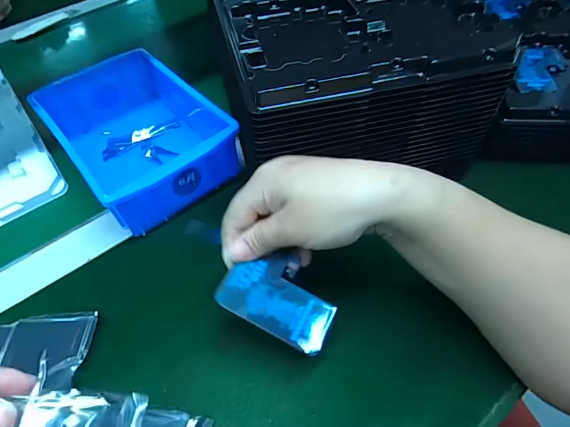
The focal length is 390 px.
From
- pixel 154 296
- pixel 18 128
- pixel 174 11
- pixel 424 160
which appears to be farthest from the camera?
pixel 174 11

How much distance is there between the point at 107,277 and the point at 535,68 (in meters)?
0.455

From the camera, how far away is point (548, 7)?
0.464 metres

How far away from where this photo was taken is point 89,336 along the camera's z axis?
0.297 meters

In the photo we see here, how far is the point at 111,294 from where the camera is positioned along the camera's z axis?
0.323 metres

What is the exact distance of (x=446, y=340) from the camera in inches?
10.54

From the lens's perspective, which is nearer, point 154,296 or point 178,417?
point 178,417

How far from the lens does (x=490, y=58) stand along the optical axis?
11.00 inches

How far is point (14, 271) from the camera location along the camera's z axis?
349mm

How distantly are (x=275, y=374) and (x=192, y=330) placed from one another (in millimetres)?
72

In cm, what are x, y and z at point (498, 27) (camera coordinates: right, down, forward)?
(16.2, -14.2, 29.4)

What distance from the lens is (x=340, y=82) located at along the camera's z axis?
0.854ft

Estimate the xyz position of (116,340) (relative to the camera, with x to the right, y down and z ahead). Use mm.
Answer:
(-127, 96, 292)

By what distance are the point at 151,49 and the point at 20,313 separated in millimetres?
459

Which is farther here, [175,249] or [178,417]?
[175,249]

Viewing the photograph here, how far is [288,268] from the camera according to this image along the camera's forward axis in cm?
26.4

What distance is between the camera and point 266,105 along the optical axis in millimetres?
263

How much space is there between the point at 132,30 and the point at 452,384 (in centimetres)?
64.7

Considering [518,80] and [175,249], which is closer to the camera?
[175,249]

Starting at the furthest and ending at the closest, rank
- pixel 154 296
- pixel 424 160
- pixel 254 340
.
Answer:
pixel 424 160, pixel 154 296, pixel 254 340

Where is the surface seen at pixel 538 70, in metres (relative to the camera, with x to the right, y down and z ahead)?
(0.253, -0.143, 0.386)

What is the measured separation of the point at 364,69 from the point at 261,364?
21.8cm

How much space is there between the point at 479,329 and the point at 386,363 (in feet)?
0.221
